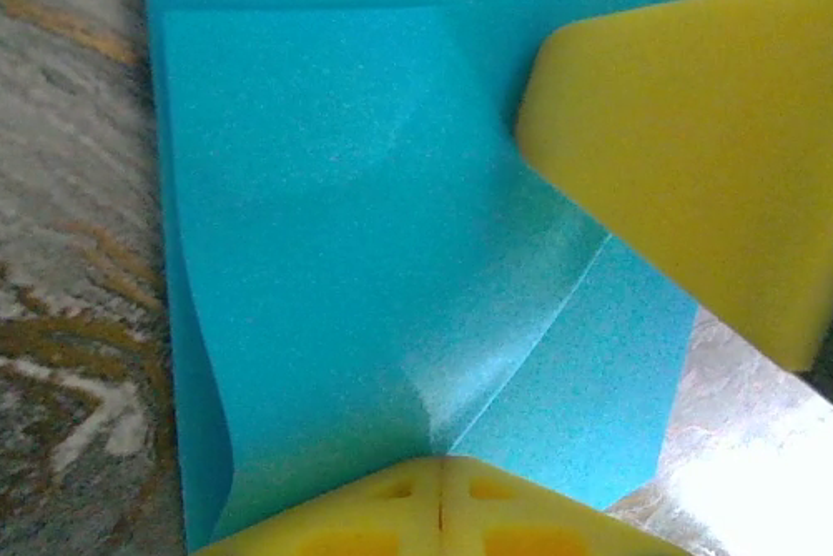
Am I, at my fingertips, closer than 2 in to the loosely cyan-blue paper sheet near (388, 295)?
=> Yep.
